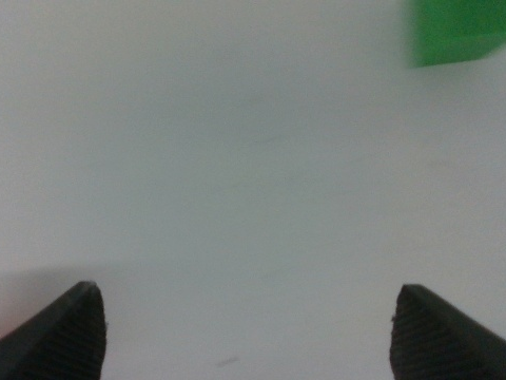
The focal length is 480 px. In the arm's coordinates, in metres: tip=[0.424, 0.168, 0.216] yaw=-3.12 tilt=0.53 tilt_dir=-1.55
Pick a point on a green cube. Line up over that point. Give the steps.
Green cube: pixel (463, 27)
Where the gripper would land: (232, 293)
Error right in the image ≈ 0.133 m
Error up in the image ≈ 0.155 m
Image right, in the arm's axes = (cos(yaw), sin(yaw)) = (cos(-3.12), sin(-3.12)) = (-1.000, -0.022)
Image up, in the arm's axes = (-sin(yaw), cos(yaw)) = (0.022, -1.000)
Move = error right * image right + error up * image up = 0.133 * (-1.000, -0.022) + 0.155 * (0.022, -1.000) = (-0.130, -0.158) m
Target = tip + move = (0.424, 0.168) + (-0.130, -0.158) = (0.294, 0.010) m
Length of the move = sqrt((-0.130)^2 + (-0.158)^2) = 0.205 m
Already lined up (within 0.02 m)? 0.205 >= 0.02, so no
